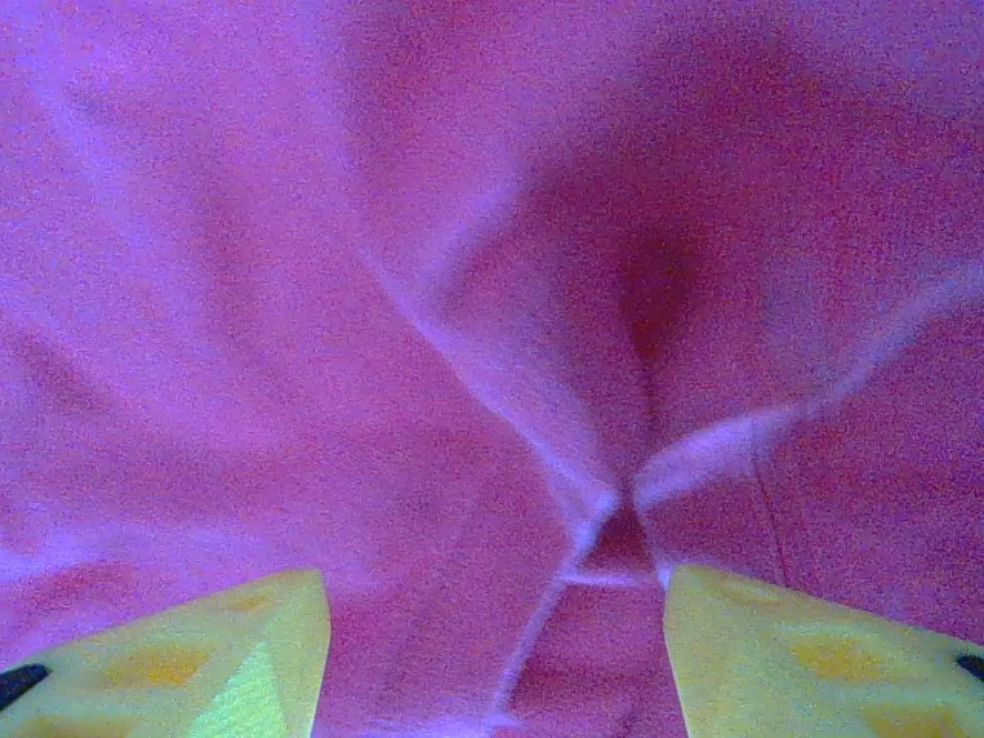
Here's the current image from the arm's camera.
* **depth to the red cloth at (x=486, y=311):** 11.5 centimeters
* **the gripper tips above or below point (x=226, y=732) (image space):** above
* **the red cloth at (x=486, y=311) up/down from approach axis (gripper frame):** up 3.2 centimeters
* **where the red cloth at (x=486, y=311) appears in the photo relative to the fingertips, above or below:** above
